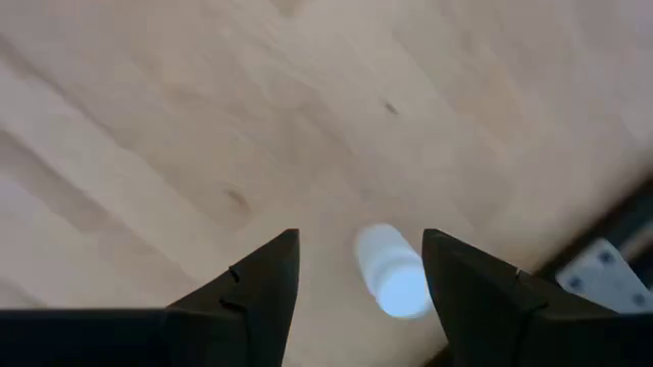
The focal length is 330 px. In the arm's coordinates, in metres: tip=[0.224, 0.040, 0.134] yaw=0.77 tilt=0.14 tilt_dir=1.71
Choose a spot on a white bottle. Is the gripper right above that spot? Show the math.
White bottle: pixel (391, 270)
Where the gripper would land: (326, 163)
Offset right in the picture ≈ 0.033 m
Offset up in the picture ≈ -0.051 m
Picture right, in the arm's axes = (cos(yaw), sin(yaw)) = (cos(0.77), sin(0.77)) = (0.718, 0.696)
Picture up, in the arm's axes = (-sin(yaw), cos(yaw)) = (-0.696, 0.718)
Move = offset right * picture right + offset up * picture up = 0.033 * (0.718, 0.696) + (-0.051) * (-0.696, 0.718) = (0.059, -0.014) m
Goal = tip + move = (0.224, 0.040) + (0.059, -0.014) = (0.283, 0.026) m
Distance to move = sqrt(0.059^2 + (-0.014)^2) = 0.061 m
Lined up (within 0.02 m)? 0.061 >= 0.02, so no
